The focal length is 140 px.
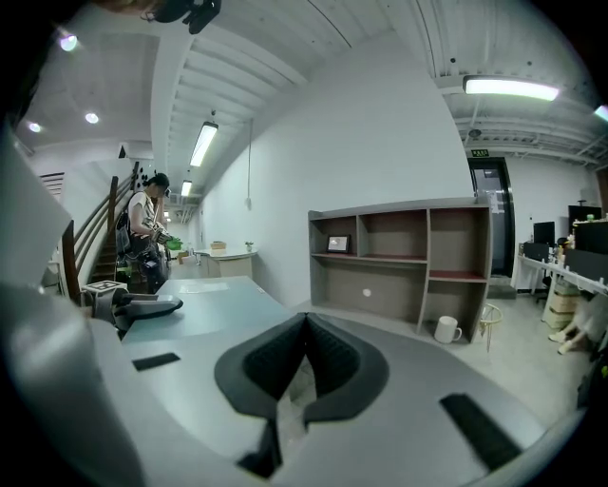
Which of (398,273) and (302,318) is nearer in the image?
(302,318)

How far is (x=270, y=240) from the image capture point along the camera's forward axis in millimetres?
1437

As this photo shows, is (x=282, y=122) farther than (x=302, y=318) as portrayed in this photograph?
Yes

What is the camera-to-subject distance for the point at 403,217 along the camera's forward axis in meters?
0.638

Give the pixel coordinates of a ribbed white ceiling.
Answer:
(286, 39)

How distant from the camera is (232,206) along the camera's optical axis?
6.980 ft

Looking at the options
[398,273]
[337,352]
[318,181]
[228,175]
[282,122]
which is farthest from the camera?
[228,175]

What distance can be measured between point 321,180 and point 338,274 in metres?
0.666

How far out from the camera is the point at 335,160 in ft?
2.908

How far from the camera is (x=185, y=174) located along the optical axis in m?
2.917

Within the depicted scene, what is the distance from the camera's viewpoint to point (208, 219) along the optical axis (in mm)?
3297

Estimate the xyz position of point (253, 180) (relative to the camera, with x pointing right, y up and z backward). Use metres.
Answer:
(-0.648, 0.771, -1.638)

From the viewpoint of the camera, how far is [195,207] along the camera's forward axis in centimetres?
411.8

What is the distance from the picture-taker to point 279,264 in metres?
1.354

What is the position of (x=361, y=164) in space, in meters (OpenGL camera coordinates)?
(0.338, 0.474, -0.773)

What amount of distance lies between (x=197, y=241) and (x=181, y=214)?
109.8 centimetres

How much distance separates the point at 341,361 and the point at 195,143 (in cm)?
334.7

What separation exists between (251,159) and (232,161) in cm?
78.3
